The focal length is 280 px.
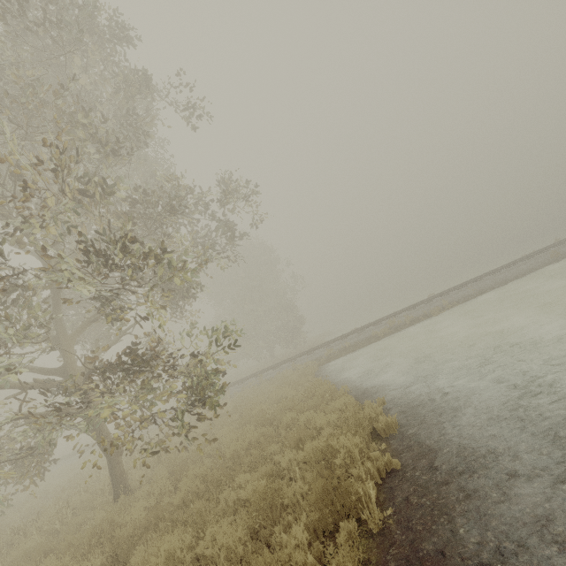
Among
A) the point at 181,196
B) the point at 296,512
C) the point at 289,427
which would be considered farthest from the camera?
the point at 181,196

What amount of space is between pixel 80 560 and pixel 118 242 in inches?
242

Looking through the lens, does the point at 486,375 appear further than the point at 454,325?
No

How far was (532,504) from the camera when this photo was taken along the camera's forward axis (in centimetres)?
320

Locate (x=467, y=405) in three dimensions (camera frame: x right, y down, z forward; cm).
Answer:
(386, 256, 592)

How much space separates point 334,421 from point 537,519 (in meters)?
4.08

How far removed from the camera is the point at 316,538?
3.89 meters

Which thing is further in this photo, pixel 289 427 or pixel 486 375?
pixel 289 427

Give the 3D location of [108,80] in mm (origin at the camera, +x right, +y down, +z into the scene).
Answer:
(-5000, -5785, 8102)

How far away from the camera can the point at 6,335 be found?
4.81 meters

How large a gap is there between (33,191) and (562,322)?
49.0 feet

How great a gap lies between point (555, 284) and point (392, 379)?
1308cm

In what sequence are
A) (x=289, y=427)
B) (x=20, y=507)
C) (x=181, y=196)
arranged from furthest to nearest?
1. (x=20, y=507)
2. (x=181, y=196)
3. (x=289, y=427)

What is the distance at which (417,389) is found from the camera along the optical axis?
7.88 metres

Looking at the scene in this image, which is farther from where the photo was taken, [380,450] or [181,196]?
[181,196]

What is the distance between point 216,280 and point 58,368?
2207 centimetres

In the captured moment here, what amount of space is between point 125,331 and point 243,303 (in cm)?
1807

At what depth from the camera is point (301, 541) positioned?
3.65m

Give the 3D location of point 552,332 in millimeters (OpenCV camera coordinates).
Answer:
(7865, 1434, 8266)

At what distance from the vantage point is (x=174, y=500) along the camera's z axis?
19.0 feet

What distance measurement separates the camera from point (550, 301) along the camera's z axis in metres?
12.2

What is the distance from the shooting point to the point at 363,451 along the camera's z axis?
5.16 metres

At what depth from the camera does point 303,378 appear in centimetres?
1412
